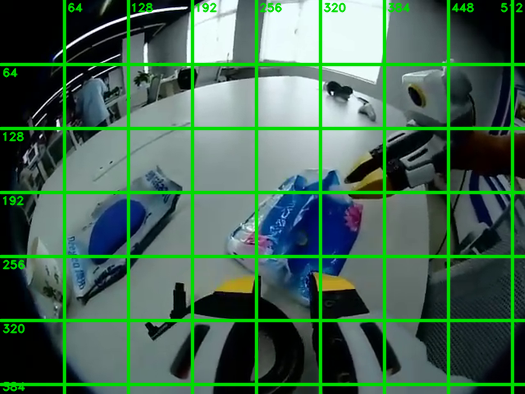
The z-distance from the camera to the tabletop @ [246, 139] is 0.32 m.
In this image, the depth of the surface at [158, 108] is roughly 0.52 m.
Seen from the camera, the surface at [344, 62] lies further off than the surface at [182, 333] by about 1.47 m.
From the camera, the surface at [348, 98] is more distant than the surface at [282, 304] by 0.64 m.
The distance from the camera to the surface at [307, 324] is 0.12 m.
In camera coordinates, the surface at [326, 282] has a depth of 0.10 m.
